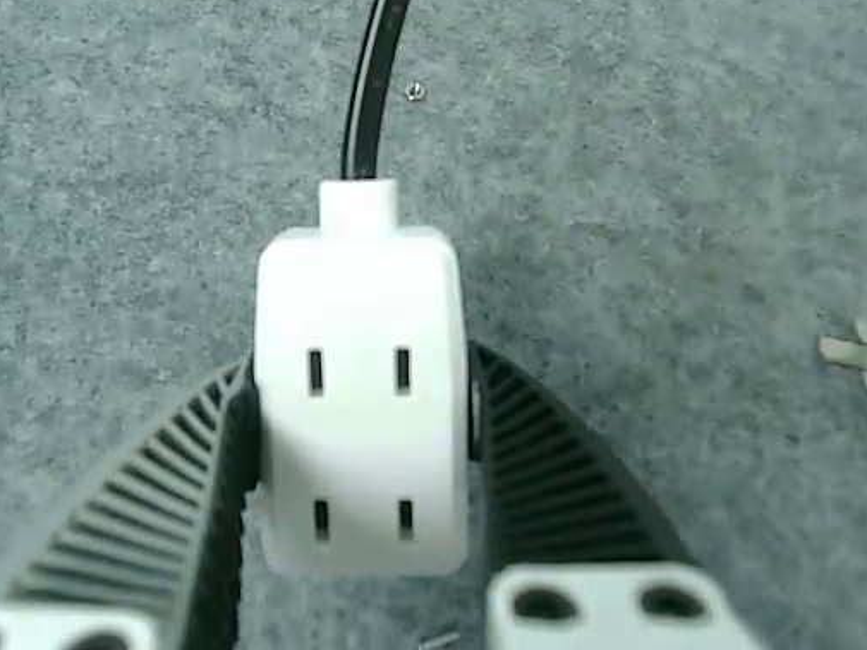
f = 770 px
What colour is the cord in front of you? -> The cord is black.
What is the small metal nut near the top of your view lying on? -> The small metal nut is lying on the grey speckled surface.
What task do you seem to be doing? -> Gripping a power outlet block
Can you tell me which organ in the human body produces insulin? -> The pancreas
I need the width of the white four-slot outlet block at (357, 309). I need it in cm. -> 3.0
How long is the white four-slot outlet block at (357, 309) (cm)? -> 5.6
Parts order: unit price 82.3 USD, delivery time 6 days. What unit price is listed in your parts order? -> 82.3 USD
